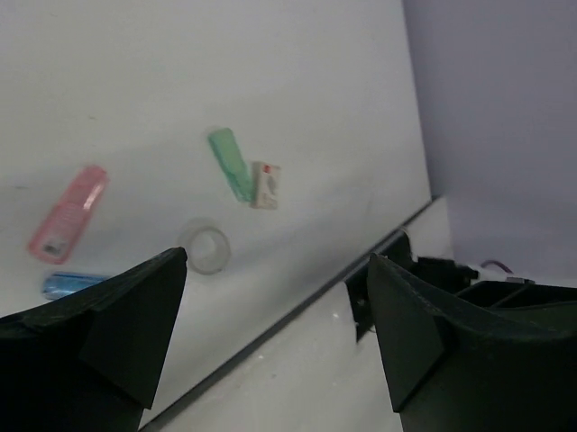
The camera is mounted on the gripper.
- How far is the pink-capped tube from my fingertips?
- Around 21.0 centimetres
